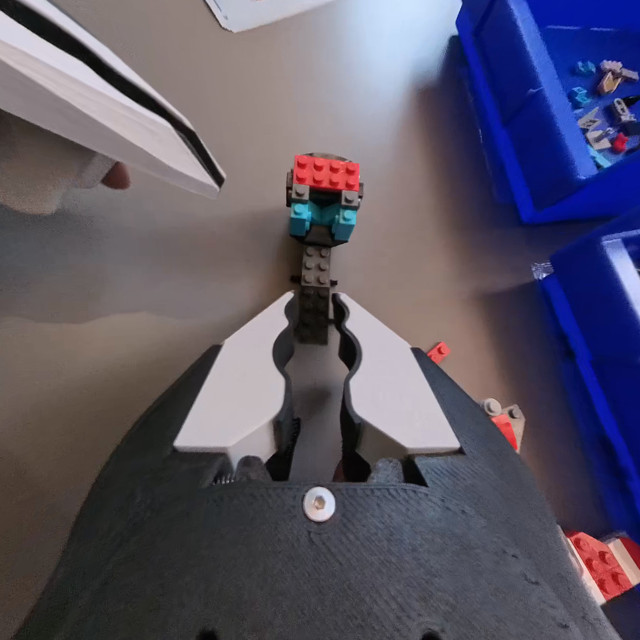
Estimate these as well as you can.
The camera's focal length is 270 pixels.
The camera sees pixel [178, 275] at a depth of 154 millimeters.
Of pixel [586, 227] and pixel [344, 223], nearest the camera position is pixel [344, 223].
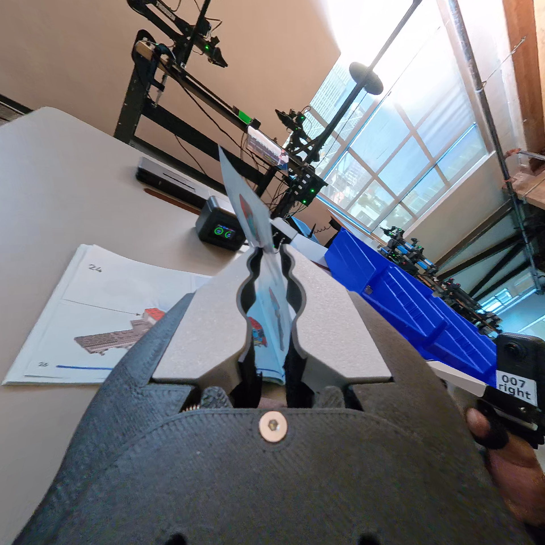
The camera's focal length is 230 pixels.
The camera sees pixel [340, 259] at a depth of 607 millimeters.
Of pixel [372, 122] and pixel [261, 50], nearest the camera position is pixel [261, 50].
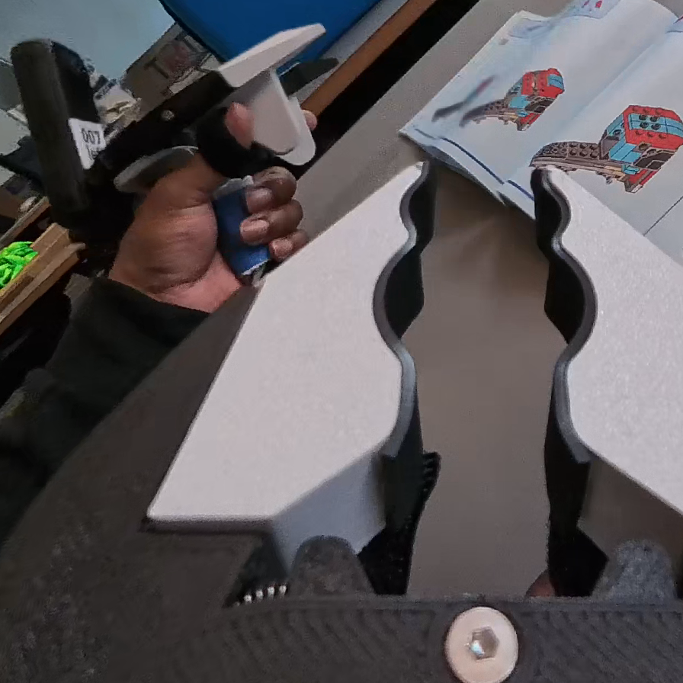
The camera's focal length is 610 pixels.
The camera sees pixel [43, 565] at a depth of 72 millimeters.
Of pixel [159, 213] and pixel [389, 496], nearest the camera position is pixel [389, 496].
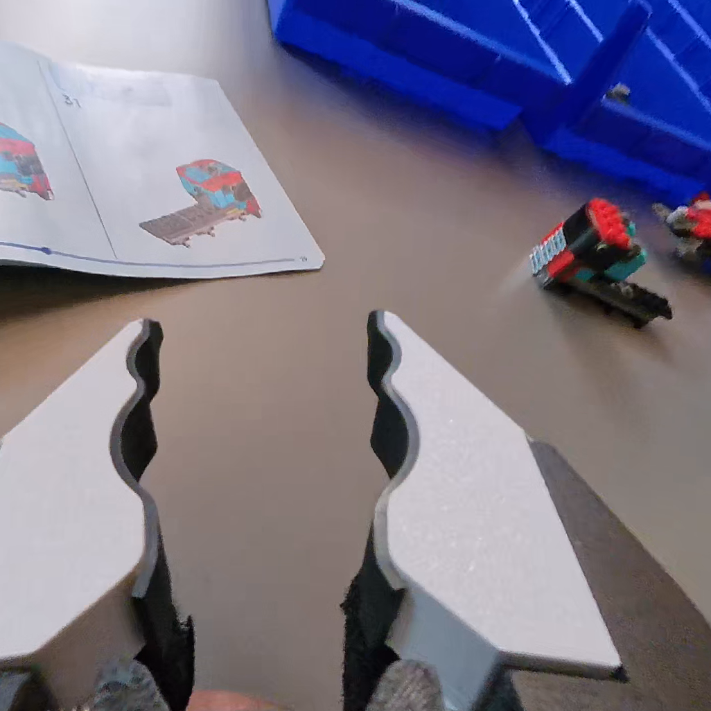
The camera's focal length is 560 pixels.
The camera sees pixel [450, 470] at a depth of 90 millimeters.
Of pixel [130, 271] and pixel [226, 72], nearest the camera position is pixel [130, 271].
